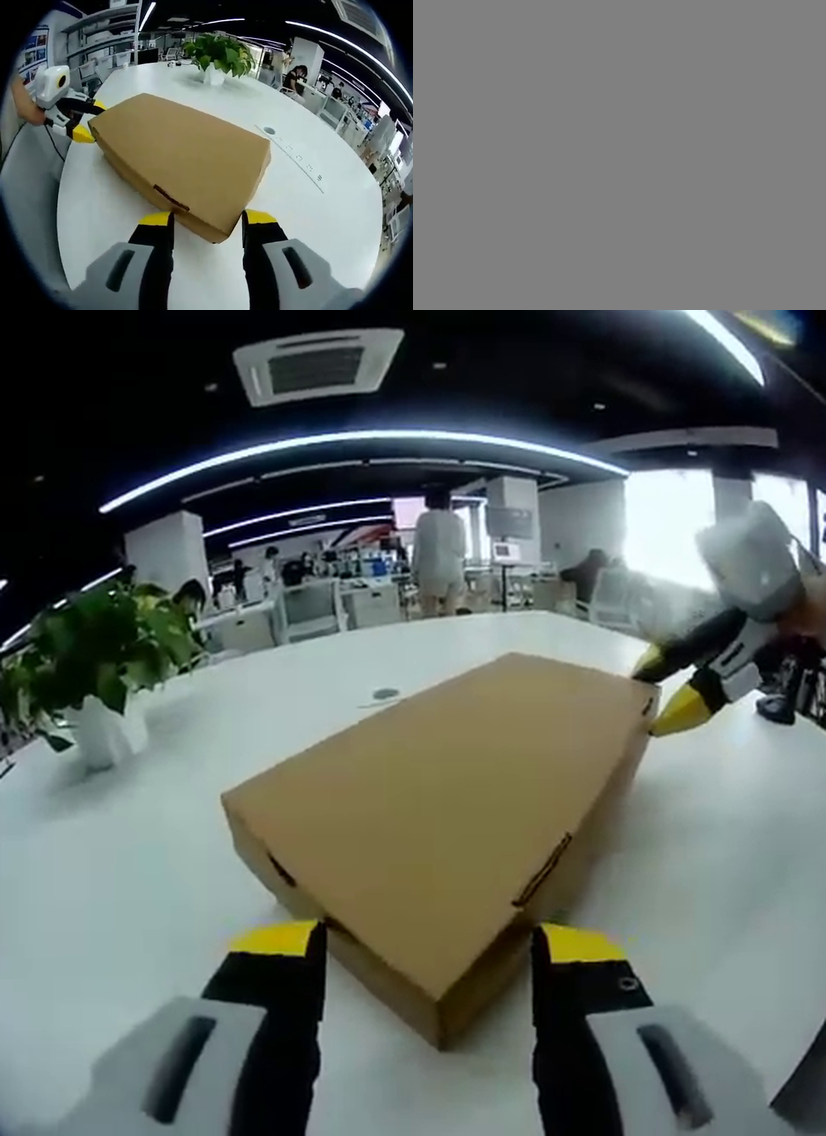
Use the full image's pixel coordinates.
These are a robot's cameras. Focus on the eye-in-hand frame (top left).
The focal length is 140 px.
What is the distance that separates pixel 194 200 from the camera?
0.11m

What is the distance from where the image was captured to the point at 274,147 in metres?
0.33

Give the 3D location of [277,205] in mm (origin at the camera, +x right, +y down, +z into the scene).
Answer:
(128, 98, 213)

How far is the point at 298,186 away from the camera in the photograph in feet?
0.81

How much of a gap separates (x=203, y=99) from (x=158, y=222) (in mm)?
486

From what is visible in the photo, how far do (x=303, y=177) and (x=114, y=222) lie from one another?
398mm

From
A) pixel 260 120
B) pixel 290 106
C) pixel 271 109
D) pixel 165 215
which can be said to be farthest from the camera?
pixel 290 106

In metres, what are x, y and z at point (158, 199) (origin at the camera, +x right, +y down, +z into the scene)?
(-0.050, 0.048, 0.127)

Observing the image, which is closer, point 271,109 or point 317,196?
point 317,196

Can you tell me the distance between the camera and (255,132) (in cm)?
37.3

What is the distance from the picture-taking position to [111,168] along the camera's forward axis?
22.8 cm

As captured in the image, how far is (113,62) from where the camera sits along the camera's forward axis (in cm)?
146.0

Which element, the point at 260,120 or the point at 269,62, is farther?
the point at 269,62

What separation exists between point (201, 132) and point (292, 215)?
22.1 centimetres

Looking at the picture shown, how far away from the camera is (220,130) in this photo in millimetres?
186

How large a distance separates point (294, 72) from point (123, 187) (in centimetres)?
293.1

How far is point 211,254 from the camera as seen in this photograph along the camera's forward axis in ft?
0.49

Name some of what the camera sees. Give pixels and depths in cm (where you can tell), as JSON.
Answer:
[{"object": "plant", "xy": [217, 55], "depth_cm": 50.9}, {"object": "box", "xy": [184, 155], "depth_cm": 14.7}, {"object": "desk", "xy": [335, 213]}]
